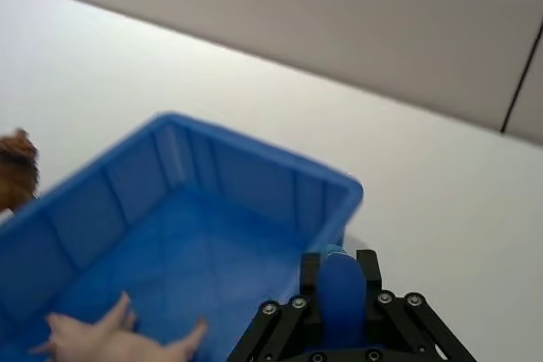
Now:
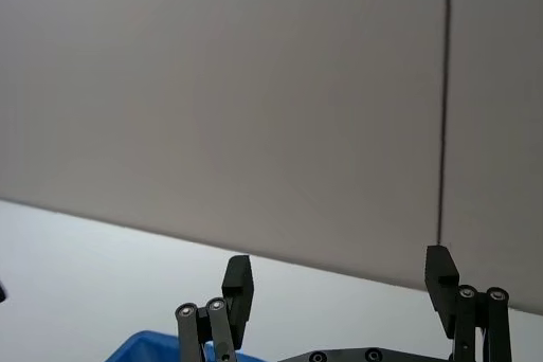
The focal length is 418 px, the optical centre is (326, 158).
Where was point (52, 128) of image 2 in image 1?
out of view
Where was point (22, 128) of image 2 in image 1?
out of view
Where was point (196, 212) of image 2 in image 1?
[226, 7]
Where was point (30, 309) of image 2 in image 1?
[37, 86]
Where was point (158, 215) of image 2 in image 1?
[180, 7]
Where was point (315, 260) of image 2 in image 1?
[362, 79]
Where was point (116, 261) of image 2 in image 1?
[133, 51]
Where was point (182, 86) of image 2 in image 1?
out of view
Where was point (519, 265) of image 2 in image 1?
out of view
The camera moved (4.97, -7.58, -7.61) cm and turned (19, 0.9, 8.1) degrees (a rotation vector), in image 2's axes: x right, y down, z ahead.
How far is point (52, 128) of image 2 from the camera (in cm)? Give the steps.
Same point in image 1: out of view, so can't triangulate
Depth ≈ 71.2 cm
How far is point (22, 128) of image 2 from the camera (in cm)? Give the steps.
Same point in image 1: out of view, so can't triangulate
Depth ≈ 74.6 cm
